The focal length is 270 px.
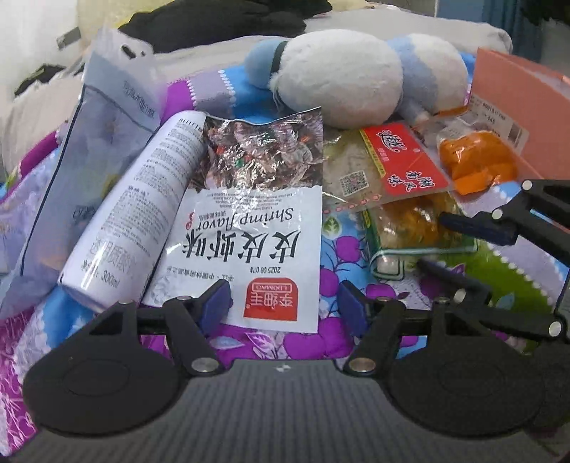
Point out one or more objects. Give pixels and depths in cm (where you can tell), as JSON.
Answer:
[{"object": "white shrimp-flavour foil pouch", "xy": [249, 232], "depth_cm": 17.8}, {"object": "pink cardboard box", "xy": [517, 107]}, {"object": "purple floral bedspread", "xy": [306, 338], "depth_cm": 13.7}]

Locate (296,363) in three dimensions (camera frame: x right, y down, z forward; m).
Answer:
(0.003, 0.036, 0.061)

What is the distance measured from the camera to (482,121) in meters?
0.225

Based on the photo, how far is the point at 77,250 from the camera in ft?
0.420

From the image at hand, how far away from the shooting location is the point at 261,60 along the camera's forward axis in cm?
25.4

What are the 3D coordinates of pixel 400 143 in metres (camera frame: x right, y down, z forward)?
(0.103, -0.072, 0.216)

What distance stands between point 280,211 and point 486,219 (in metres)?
0.137

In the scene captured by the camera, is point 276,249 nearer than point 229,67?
Yes

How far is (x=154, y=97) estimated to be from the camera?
8.45 inches

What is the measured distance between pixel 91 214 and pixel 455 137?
31.6 centimetres

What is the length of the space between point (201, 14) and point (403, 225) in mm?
540

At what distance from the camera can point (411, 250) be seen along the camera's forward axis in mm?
161

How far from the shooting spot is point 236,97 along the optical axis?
27.8cm

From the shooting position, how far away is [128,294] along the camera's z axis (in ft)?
0.448

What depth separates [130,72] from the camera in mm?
170

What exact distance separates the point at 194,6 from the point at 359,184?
0.516 metres

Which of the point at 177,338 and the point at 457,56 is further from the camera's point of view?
the point at 457,56

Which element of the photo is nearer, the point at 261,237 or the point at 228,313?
the point at 228,313
